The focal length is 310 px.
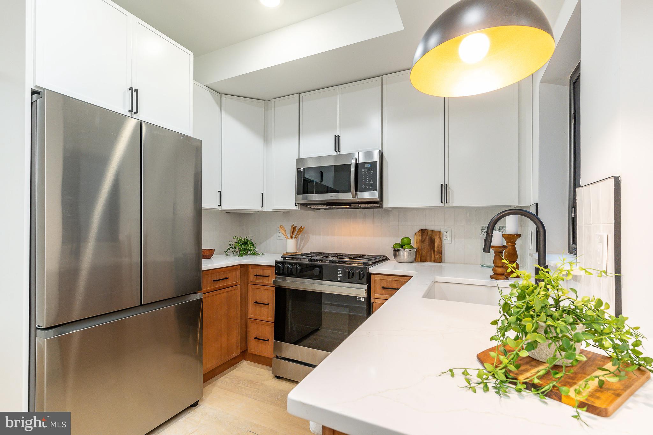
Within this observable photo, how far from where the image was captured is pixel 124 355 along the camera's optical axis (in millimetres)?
1618

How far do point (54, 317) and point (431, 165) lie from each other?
240 cm

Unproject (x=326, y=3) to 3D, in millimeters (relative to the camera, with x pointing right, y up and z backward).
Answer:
(-3, 1459, -2127)

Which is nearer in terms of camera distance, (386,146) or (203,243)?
(386,146)

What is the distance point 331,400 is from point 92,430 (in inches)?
63.9

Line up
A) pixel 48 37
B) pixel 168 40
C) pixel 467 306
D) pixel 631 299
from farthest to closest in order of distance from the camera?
pixel 168 40 > pixel 48 37 > pixel 467 306 > pixel 631 299

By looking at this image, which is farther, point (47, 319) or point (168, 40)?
point (168, 40)

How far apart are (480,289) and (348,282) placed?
87 cm

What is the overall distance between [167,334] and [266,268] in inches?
37.3

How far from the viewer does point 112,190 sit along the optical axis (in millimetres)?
1559

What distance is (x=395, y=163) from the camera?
2.51m

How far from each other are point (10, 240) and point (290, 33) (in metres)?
2.10

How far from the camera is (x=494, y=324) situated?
637 millimetres

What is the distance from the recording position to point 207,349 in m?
2.34

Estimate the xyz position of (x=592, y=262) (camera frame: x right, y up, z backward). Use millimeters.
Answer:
(812, -138, -953)

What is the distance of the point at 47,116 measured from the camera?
1.33m

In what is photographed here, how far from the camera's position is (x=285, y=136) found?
295 cm

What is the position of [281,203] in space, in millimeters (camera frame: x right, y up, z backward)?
(-431, 135, -2963)

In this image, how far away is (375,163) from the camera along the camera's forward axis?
2477 millimetres

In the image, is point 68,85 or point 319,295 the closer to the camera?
point 68,85

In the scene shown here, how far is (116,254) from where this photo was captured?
5.18 ft

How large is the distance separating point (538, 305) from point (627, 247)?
464 mm

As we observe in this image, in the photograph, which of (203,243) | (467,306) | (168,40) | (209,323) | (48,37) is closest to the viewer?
(467,306)
